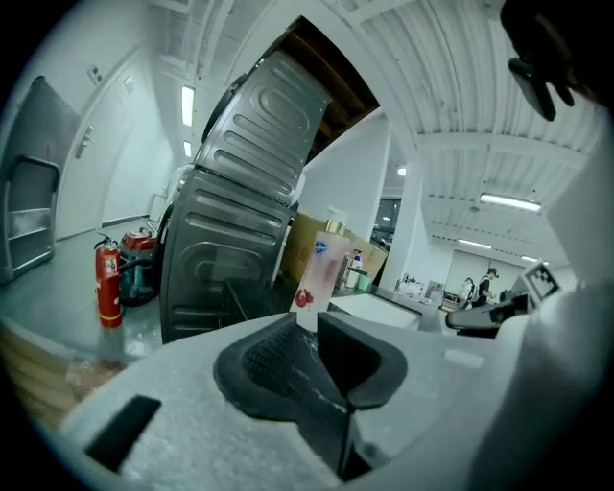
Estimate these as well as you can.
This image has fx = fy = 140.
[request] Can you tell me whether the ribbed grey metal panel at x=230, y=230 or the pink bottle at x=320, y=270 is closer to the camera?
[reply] The pink bottle.
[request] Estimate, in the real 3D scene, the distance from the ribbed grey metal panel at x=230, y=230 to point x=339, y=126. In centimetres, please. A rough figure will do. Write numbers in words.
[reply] One hundred eighty-seven centimetres.
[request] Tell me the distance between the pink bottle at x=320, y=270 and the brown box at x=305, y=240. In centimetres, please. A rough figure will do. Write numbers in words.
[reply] Sixty-six centimetres.
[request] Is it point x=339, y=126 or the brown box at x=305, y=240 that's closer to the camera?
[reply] The brown box at x=305, y=240.
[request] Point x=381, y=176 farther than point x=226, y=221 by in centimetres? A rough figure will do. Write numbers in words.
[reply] Seventy-two centimetres.
